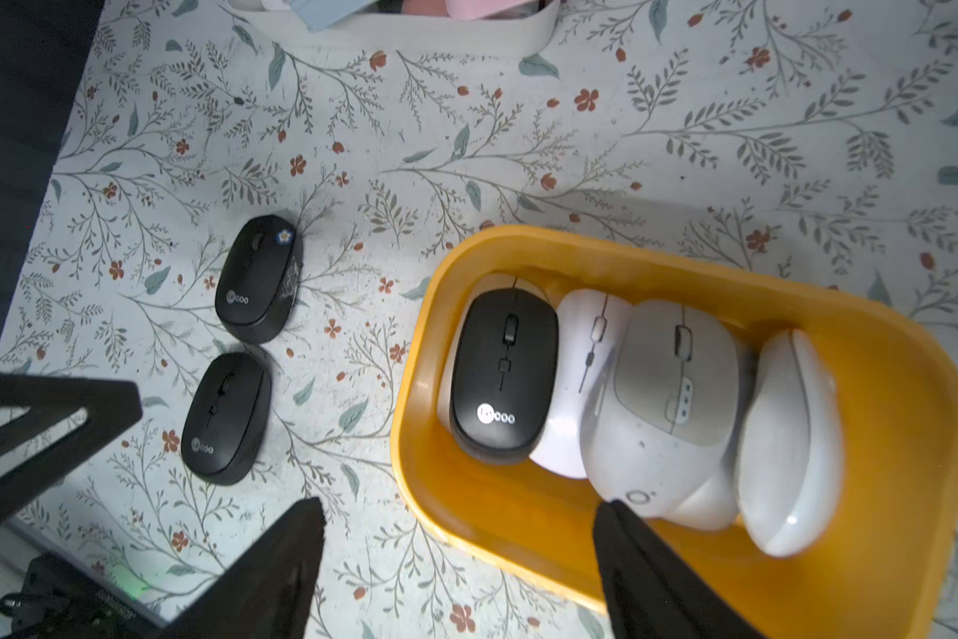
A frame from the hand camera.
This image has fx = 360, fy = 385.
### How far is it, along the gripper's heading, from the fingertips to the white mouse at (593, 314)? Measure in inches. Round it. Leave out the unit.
6

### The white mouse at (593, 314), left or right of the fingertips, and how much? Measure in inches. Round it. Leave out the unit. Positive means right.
+3

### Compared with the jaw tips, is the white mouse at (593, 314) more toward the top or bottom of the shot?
top

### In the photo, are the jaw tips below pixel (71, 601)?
no

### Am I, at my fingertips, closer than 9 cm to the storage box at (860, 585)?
no

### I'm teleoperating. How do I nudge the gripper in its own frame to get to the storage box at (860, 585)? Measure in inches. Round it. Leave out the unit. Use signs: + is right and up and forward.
(+7, -4, +1)

